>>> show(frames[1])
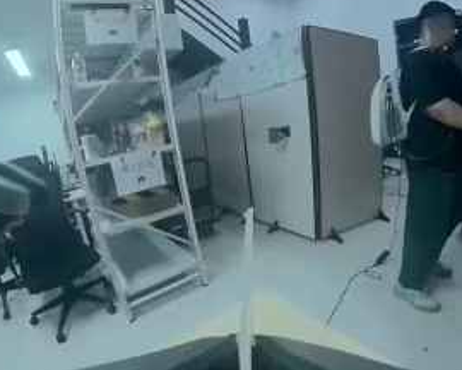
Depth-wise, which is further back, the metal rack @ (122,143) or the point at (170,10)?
The point at (170,10)

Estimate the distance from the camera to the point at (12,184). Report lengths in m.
Around 0.21 m

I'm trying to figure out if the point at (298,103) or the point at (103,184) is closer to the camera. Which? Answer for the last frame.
The point at (103,184)

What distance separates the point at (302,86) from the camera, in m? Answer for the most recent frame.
Around 1.91 m

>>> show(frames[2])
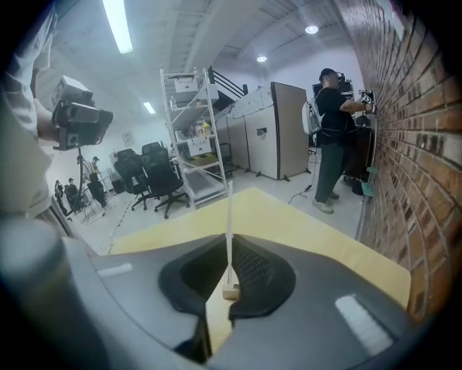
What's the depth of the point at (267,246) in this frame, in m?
Around 0.08 m

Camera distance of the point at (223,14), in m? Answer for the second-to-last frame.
Around 4.51 m

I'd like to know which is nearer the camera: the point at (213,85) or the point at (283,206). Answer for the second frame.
The point at (283,206)

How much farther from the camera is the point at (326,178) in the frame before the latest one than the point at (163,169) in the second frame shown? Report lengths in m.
0.33 m

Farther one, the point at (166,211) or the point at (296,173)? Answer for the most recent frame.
The point at (296,173)

